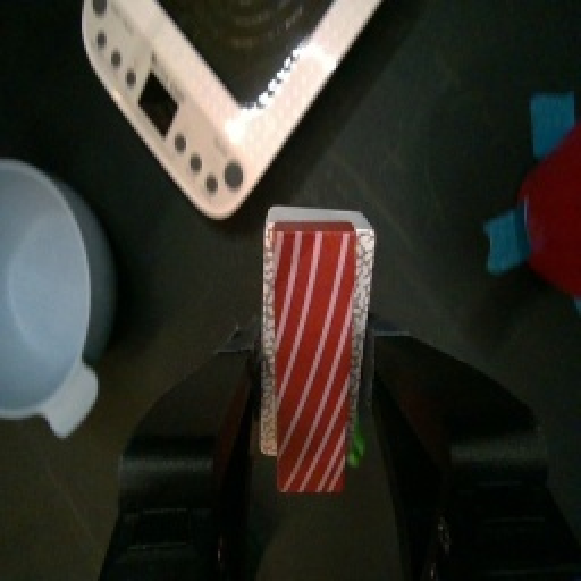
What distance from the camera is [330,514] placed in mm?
241

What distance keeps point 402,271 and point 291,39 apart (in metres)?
0.126

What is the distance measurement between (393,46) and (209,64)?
11.7cm

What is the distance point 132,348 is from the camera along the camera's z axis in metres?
0.262

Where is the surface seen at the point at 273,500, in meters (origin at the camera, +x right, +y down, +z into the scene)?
(-0.013, 0.111, 0.248)

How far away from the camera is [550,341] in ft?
0.701

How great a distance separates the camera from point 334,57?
206mm

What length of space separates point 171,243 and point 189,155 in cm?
5.4

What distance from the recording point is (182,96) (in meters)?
0.223

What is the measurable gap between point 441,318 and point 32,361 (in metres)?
0.292

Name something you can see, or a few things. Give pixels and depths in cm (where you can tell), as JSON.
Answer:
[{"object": "stove", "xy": [230, 82], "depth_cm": 21.7}, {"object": "salmon sushi", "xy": [316, 307]}]

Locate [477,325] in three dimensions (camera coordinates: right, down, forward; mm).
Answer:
(115, 17, 221)

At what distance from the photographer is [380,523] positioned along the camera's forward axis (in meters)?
0.235

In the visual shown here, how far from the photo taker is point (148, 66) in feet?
0.748

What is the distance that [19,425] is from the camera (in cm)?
28.2
